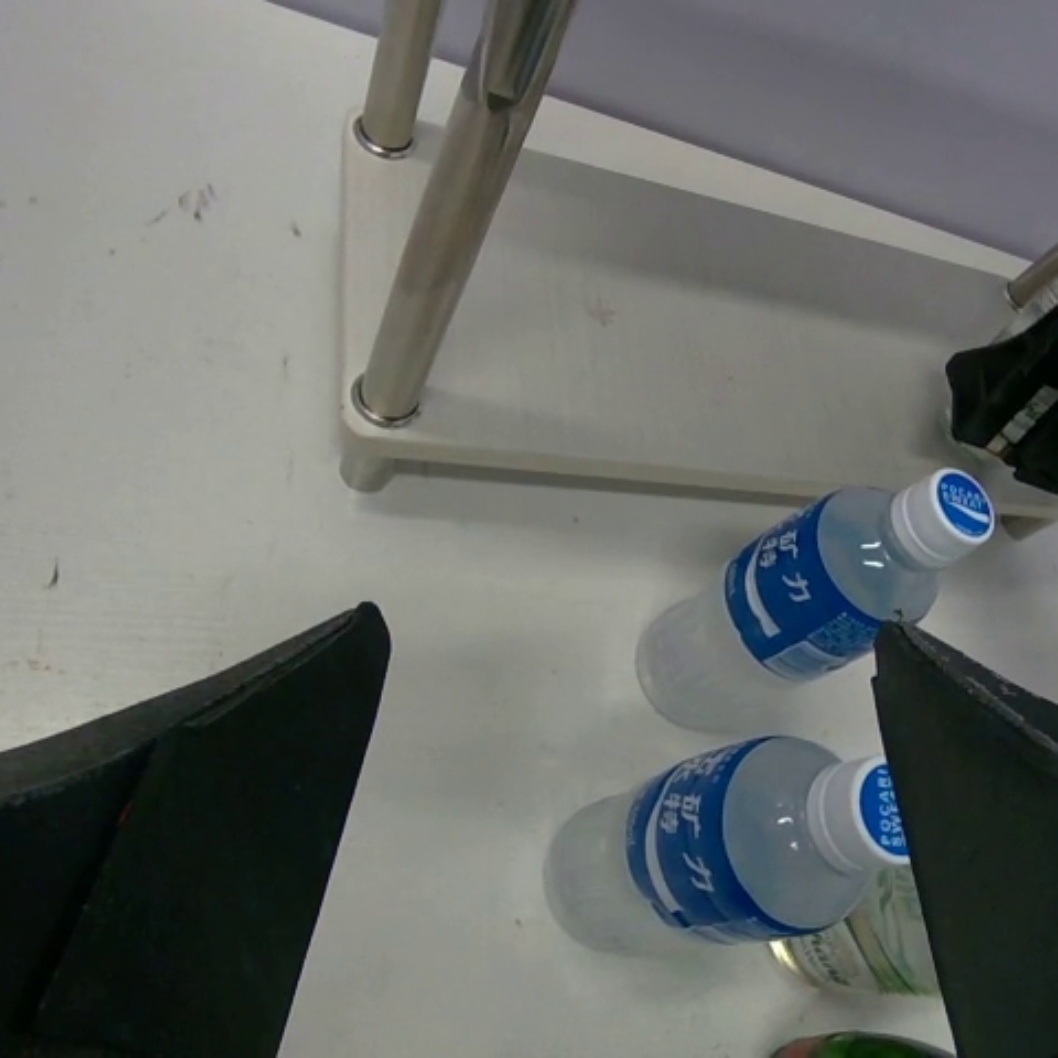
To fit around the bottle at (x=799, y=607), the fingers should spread 62 mm.
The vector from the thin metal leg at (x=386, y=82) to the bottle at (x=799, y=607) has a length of 313 mm.
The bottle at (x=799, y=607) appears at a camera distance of 341 mm.
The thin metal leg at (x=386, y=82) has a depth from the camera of 407 mm.
